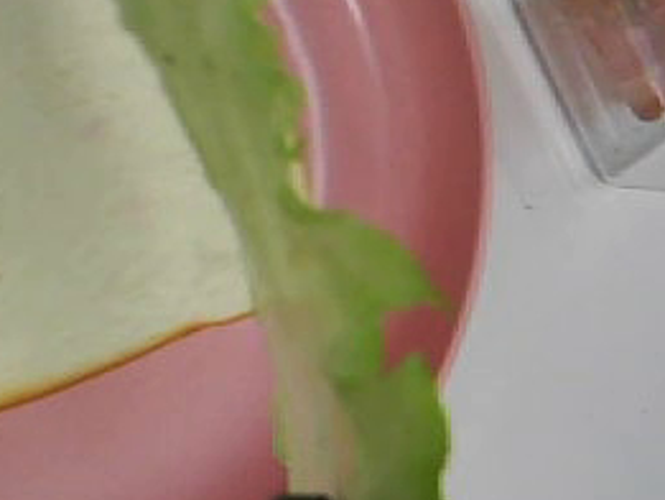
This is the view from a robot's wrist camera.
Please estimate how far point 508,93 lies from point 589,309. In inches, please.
Straight line: 2.6 in.
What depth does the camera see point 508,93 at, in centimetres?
Roughly 34.9 cm from the viewpoint.
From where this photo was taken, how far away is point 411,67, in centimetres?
The depth is 31.4 cm.
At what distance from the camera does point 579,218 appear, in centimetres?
The depth is 36.1 cm.
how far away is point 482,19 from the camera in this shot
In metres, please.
I'd say 0.345 m.
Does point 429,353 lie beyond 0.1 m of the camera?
yes
